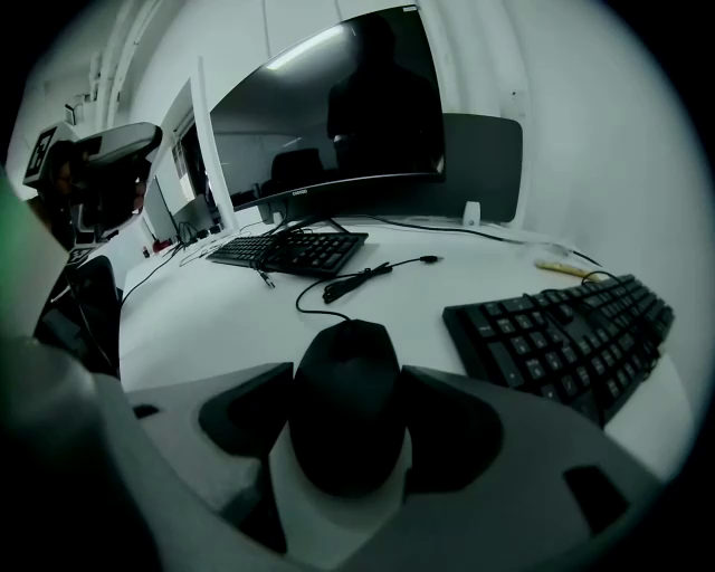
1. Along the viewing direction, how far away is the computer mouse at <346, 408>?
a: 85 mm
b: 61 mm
a
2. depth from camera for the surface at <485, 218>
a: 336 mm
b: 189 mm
a
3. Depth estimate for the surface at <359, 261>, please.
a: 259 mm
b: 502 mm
a
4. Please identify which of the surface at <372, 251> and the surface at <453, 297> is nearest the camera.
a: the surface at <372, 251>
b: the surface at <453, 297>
b
